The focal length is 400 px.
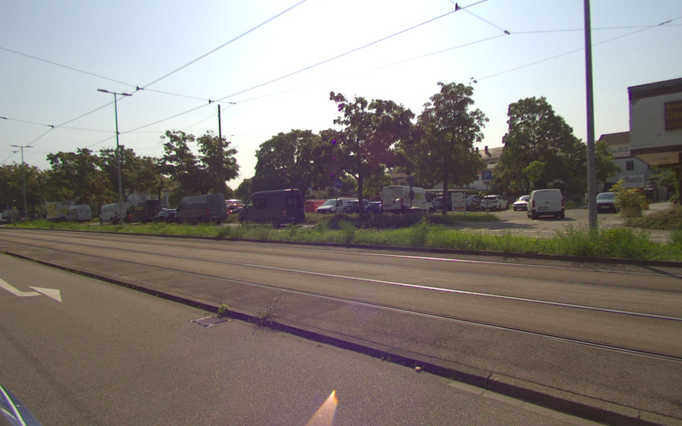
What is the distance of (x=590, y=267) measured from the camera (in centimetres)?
840

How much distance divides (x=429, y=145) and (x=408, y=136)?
1.43m

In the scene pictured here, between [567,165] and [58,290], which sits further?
[567,165]

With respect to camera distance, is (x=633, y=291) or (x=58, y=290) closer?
(x=633, y=291)

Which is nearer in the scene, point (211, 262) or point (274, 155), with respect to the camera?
point (211, 262)

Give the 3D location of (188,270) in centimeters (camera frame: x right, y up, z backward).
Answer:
(-412, -151, -1053)

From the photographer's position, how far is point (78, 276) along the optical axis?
33.2 feet

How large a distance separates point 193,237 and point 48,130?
8.23 m

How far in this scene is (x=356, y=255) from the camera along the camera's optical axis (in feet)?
38.8

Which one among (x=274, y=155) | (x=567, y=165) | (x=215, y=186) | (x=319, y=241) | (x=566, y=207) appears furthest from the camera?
(x=274, y=155)

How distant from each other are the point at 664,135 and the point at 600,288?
2014 centimetres

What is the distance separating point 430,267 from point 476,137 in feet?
66.9

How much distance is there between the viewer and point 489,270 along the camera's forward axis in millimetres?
8582

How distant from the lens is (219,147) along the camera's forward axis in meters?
37.2

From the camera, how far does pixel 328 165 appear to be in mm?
28562

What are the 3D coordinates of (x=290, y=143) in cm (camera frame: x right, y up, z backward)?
(-813, 1089, -6313)

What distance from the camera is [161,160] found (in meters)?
39.4

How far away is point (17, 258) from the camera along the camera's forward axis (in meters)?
15.4

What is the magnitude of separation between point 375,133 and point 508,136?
3064 centimetres

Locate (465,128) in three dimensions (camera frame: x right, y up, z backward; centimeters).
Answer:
(852, 570, -2755)

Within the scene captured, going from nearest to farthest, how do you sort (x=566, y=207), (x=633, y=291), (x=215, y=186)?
1. (x=633, y=291)
2. (x=566, y=207)
3. (x=215, y=186)

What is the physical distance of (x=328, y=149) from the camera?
30728mm

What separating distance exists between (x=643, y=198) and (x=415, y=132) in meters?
12.5
